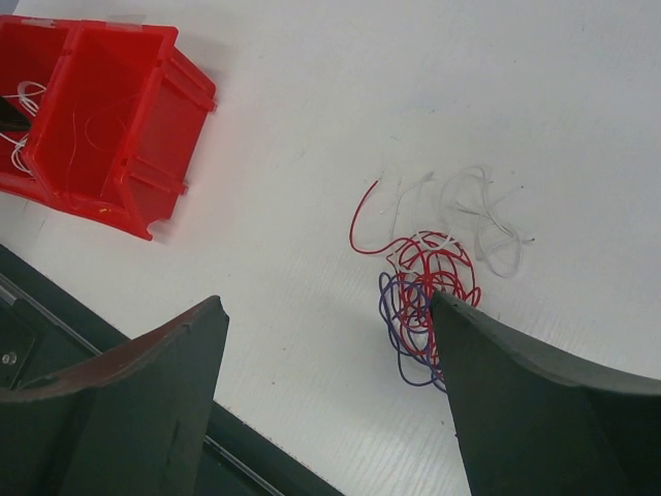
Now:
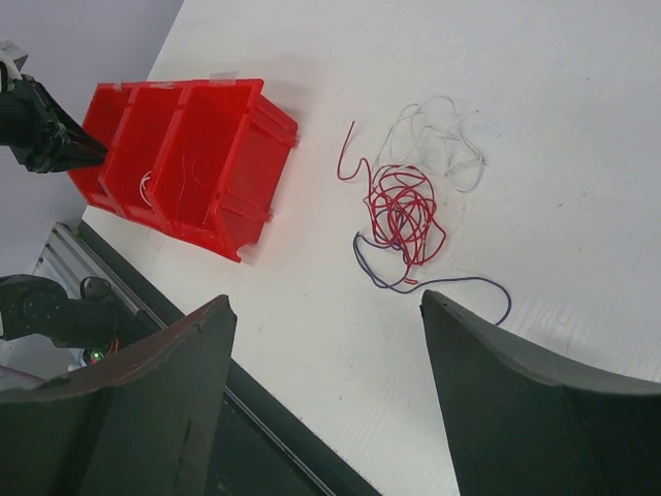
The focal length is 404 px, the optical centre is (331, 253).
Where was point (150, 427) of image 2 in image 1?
on the gripper
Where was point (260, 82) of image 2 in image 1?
[174, 31]
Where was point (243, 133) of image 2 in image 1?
[154, 90]
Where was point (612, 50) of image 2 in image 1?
[537, 36]
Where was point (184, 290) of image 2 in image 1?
[79, 274]
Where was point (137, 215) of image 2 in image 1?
[9, 184]
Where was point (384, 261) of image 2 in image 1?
[317, 238]
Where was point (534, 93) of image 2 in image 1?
[467, 71]
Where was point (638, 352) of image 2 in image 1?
[559, 321]
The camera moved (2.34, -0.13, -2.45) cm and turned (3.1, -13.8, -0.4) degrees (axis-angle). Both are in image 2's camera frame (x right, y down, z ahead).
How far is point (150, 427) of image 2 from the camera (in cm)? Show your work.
Same point in image 1: it moves with the camera, so can't triangulate
Estimated depth ≈ 8.0 cm
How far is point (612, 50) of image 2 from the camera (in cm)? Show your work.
Same point in image 1: (537, 36)
Lens distortion: small
Corrected for the turn = (537, 36) rotated by (-3.1, 13.8, 0.4) degrees = (672, 31)
Parallax in x = 672 - 612 = 60 px
Pixels from centre = 672 - 331 = 341 px
Depth = (focal length * move right - pixels from centre * move ahead) / parallax = (404 * 2.34 - 341 * (-2.45)) / 60 = (945.36 - (-835.45)) / 60 = 1780.81 / 60 = 29.7 cm
